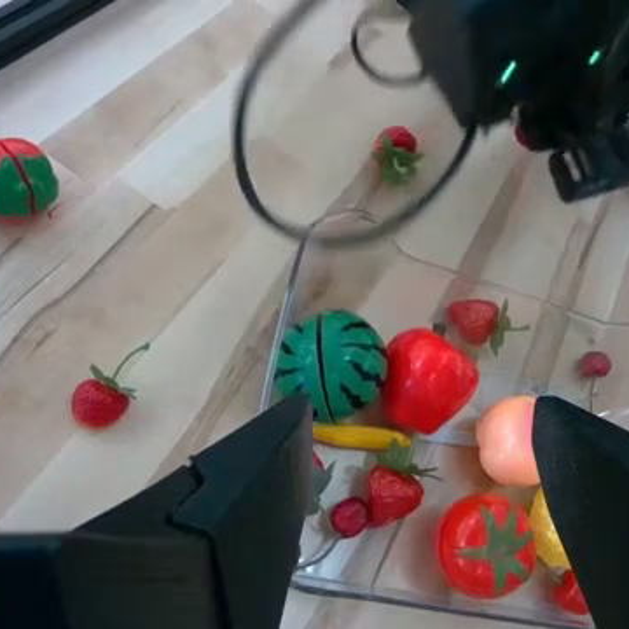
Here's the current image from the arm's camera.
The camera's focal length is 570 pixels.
Q: From the camera's view, which of right or left makes the statement 'the red tomato located at (483, 539) lies to the ___ of the strawberry located at (102, 399)' true?
A: right
Q: Does a band rising from the image's bottom edge touch the striped green melon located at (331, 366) before it touches the red tomato located at (483, 539)?
A: no
Q: Scanning sideways across the image, starting from which edge, left or right, would the red tomato located at (483, 539) turn up sooner?
A: right
Q: Placing cropped thumbnails of the red berry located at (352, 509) and the strawberry located at (102, 399) side by side in their original left-to-right order, which would be at the left end, the strawberry located at (102, 399) or the red berry?
A: the strawberry
